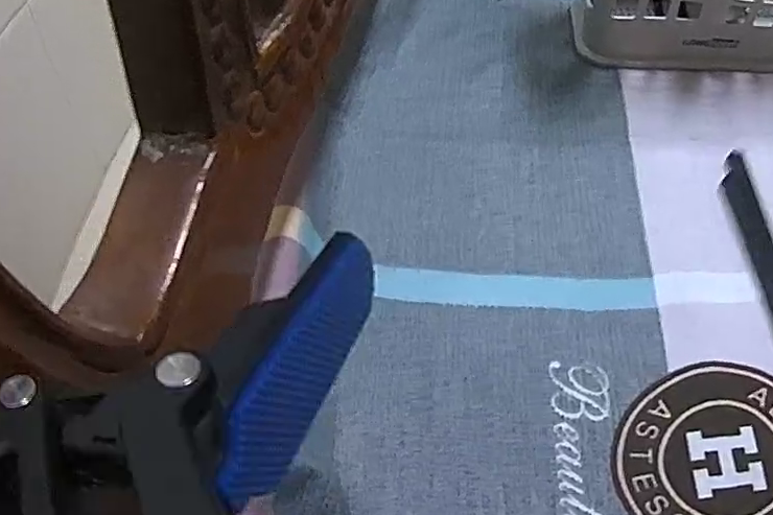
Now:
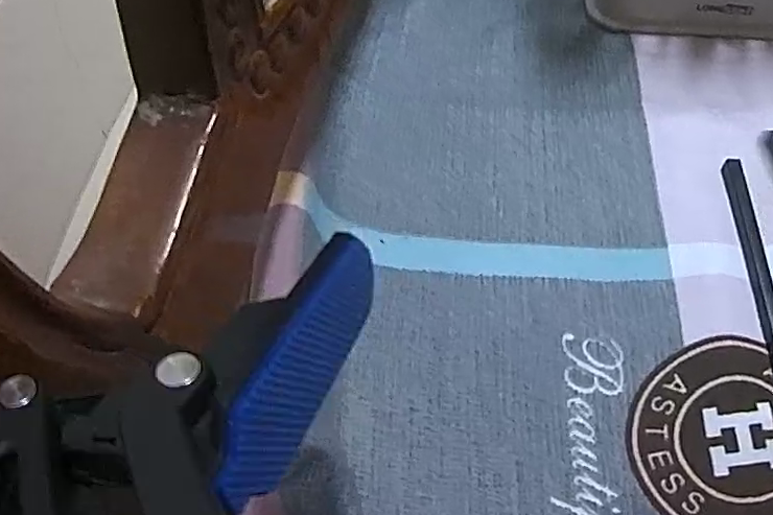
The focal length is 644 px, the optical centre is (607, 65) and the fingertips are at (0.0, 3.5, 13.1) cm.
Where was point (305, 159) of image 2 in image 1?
[300, 193]
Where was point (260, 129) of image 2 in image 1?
[256, 163]
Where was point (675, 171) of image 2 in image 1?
[661, 202]
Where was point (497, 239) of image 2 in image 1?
[483, 270]
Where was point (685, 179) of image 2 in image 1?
[670, 209]
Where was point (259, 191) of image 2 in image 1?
[256, 224]
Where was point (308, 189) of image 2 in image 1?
[303, 222]
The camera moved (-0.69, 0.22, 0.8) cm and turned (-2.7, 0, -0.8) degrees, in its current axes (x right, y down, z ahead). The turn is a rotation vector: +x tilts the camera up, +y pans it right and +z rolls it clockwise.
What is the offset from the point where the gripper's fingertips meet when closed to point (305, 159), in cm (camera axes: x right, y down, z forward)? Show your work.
Same point in image 1: (300, 193)
Lens distortion: too large to triangulate
Depth ≈ 21.6 cm
Right of the camera ≈ -11.1 cm
Down from the camera ≈ 3.4 cm
From the fingertips = (right, down, depth) − fingertips = (-11.1, 3.4, 21.6) − (0.0, 3.5, 13.1) = (-11.1, -0.1, 8.5) cm
Would the fingertips close on that exact spot? no
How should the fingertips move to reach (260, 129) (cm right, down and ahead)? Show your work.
Same point in image 1: (256, 163)
Lens distortion: too large to triangulate
Depth ≈ 15.8 cm
Right of the camera ≈ -9.6 cm
Down from the camera ≈ 1.7 cm
From the fingertips = (right, down, depth) − fingertips = (-9.6, 1.7, 15.8) − (0.0, 3.5, 13.1) = (-9.6, -1.8, 2.7) cm
Would the fingertips close on that exact spot? no
